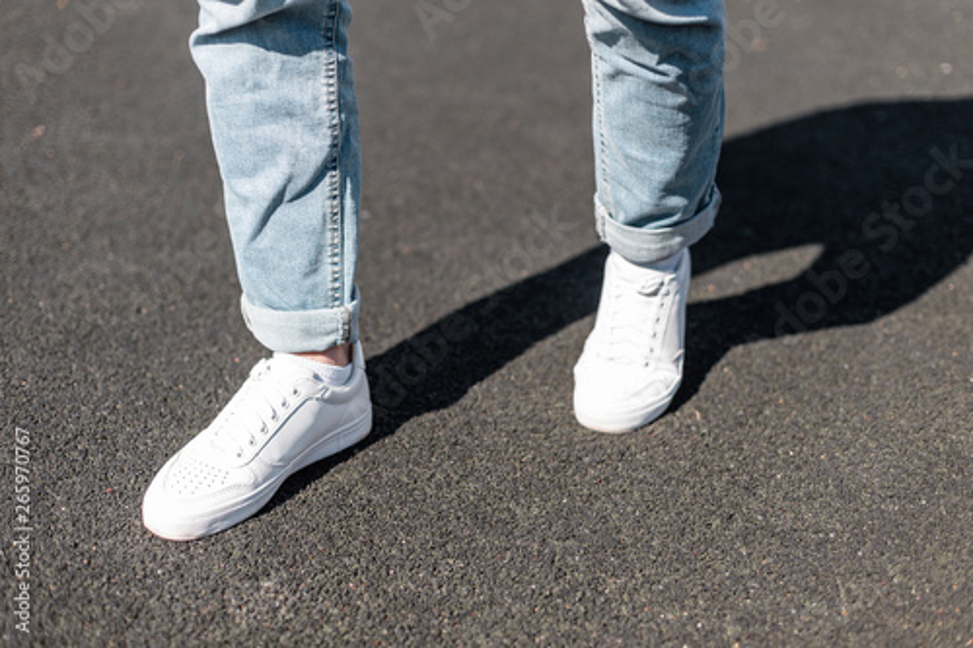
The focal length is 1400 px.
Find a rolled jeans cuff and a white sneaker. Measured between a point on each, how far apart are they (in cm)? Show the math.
Rolled jeans cuff: at (656, 236), depth ≈ 155.5 cm
White sneaker: at (255, 448), depth ≈ 149.2 cm
Gap across the image ≈ 49.3 cm
Depth gap = 155.5 - 149.2 = 6.3 cm
Straight-line distance = √(gap across the image² + depth gap²) = √(49.3² + 6.3²) = 49.7 cm
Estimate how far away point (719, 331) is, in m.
1.785
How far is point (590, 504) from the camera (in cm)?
152.8
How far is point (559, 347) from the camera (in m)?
1.770
